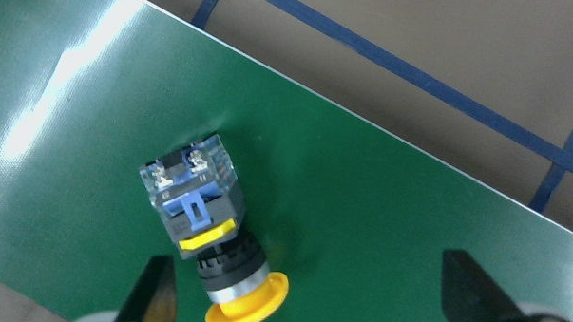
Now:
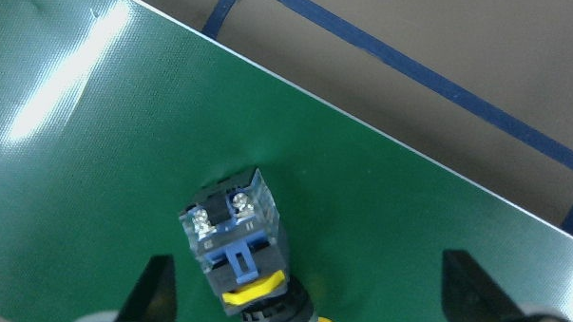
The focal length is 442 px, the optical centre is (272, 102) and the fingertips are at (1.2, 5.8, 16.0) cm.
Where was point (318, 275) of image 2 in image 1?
[273, 233]
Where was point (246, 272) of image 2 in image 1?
[200, 220]
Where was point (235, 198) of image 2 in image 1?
[190, 154]
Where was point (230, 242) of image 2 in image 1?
[185, 193]
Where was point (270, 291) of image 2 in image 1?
[221, 236]
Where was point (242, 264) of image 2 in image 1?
[197, 213]
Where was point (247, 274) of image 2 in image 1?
[201, 222]
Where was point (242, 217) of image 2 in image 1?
[197, 171]
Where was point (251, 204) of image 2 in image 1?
[205, 159]
